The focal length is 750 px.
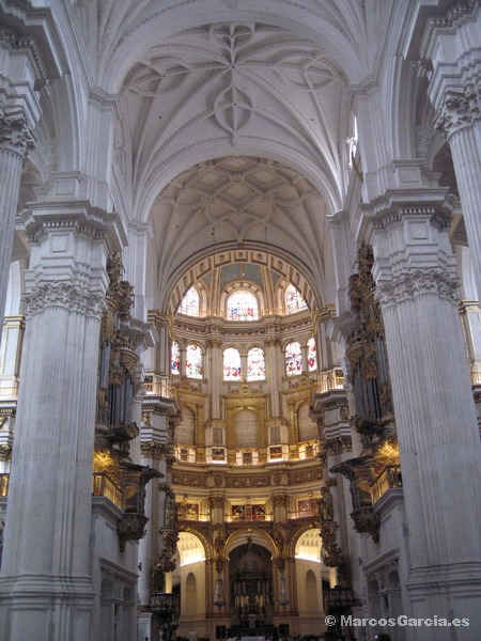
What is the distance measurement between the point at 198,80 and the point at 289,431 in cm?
1933

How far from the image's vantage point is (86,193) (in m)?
17.5

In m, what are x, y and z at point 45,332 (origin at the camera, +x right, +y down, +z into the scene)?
(-4.14, 0.26, 15.94)

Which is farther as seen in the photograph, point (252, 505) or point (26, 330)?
point (252, 505)

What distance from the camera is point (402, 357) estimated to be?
51.4 feet

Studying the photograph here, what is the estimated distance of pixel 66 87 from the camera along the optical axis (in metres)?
16.9

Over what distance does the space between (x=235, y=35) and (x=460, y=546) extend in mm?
16707

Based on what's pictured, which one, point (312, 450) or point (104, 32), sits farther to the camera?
point (312, 450)

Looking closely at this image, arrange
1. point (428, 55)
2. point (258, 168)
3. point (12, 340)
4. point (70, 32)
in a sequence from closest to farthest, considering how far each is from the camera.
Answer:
1. point (428, 55)
2. point (70, 32)
3. point (12, 340)
4. point (258, 168)

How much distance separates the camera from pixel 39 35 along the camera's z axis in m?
12.0

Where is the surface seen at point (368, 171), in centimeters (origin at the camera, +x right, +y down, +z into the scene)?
(303, -354, 1783)

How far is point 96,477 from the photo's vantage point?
55.9ft

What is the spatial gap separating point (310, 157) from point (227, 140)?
3266 millimetres

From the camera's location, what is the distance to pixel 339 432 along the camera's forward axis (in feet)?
98.4

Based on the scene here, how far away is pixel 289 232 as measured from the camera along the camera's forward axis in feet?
113

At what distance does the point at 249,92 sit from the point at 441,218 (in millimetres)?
11476

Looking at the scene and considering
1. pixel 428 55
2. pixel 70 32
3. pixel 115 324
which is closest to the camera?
pixel 428 55

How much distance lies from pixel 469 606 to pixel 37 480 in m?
8.21

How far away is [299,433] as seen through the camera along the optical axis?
38.1 metres

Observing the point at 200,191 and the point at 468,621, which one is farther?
the point at 200,191

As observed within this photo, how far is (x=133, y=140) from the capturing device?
82.4 ft

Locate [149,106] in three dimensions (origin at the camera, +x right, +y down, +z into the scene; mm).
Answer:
(-3026, -7097, 24891)

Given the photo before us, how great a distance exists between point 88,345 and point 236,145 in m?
13.4
